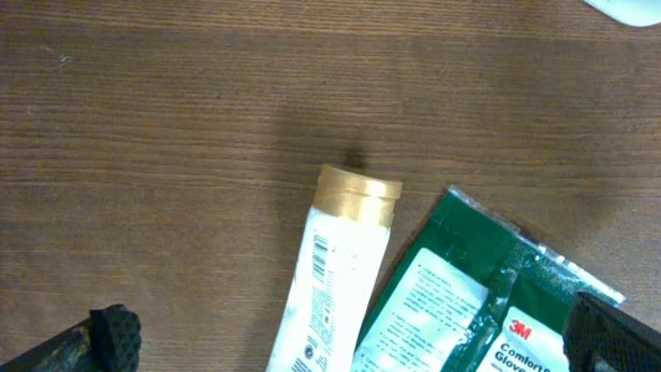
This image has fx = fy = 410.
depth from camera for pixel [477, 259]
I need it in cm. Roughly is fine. 26 centimeters
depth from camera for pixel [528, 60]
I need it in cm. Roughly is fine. 26 centimeters
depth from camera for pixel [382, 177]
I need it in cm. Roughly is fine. 27 centimeters
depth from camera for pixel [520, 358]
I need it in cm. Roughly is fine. 26 centimeters
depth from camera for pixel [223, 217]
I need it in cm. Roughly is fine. 27 centimeters
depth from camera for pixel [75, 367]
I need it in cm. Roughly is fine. 8 centimeters
